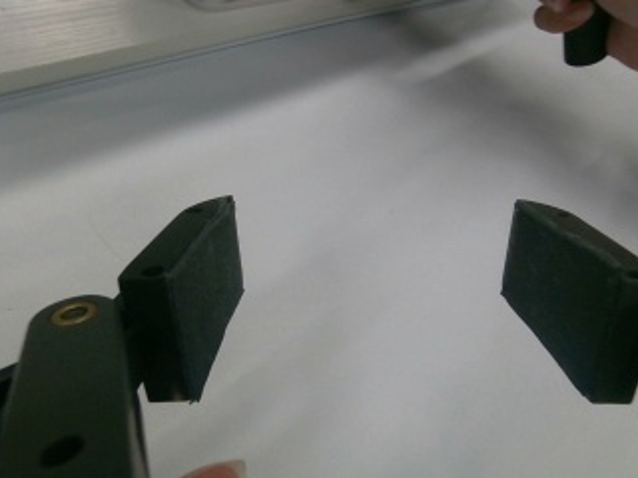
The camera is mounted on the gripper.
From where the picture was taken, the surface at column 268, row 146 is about 8.5 inches away.
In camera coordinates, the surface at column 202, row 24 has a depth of 9.2 inches.
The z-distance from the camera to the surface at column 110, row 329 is 2.7 inches.
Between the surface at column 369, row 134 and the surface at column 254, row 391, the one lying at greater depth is the surface at column 369, row 134.
